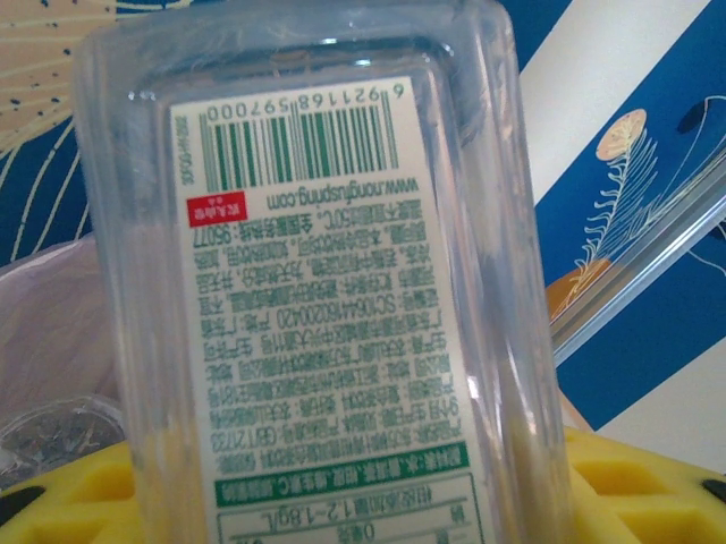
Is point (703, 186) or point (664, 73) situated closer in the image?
point (664, 73)

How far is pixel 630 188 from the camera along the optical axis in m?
0.456

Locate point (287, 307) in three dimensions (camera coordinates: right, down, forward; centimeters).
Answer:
(-0.9, 0.5, 5.6)

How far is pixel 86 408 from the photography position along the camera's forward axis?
0.673ft

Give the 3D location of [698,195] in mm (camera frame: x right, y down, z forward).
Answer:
(391, -89, 516)

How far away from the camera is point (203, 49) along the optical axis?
0.056 m

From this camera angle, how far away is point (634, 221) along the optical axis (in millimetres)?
516

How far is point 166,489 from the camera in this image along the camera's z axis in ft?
0.170

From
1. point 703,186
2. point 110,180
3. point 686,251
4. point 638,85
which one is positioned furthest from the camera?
point 686,251

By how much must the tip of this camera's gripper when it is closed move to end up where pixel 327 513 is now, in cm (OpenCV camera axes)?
(-0.6, -0.6, -4.1)

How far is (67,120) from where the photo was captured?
18.8 centimetres

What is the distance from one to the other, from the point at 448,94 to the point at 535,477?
0.049 meters

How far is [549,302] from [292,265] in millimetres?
578

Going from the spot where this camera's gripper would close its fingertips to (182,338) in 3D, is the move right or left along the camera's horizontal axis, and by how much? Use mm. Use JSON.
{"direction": "left", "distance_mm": 24}

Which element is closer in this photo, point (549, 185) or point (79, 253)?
point (79, 253)

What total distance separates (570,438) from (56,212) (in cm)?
23.6

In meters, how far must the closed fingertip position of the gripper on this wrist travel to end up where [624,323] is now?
0.614

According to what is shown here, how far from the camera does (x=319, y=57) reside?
5.7 cm

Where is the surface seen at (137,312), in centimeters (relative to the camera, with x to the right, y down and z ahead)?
(-2.8, 0.5, 5.5)

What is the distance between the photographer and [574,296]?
1.975 ft

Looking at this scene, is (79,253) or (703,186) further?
(703,186)

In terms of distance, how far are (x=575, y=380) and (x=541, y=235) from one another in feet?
0.993

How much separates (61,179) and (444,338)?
21.6cm

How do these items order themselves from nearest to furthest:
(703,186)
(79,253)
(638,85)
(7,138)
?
(79,253)
(7,138)
(638,85)
(703,186)

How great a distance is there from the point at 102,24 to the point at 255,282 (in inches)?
6.81

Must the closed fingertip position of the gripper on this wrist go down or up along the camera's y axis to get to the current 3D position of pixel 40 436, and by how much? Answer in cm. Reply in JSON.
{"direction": "down", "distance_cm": 3.5}

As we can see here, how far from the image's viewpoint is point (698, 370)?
53.4 cm
